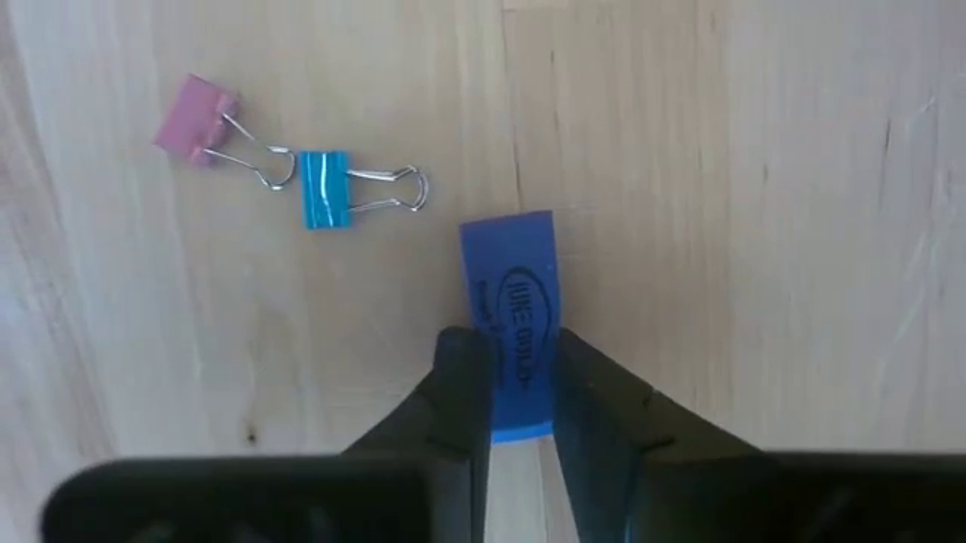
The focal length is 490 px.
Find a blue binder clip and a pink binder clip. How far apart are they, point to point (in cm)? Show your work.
Blue binder clip: pixel (326, 174), depth ≈ 7.9 cm
Pink binder clip: pixel (192, 134), depth ≈ 7.8 cm
Gap in the image plane ≈ 2.2 cm
Depth gap = 7.9 - 7.8 = 0.1 cm
Total distance = √(gap in the image plane² + depth gap²) = √(2.2² + 0.1²) = 2.2 cm
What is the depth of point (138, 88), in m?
0.077
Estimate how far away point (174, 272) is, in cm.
8.3
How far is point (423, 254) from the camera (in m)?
0.084
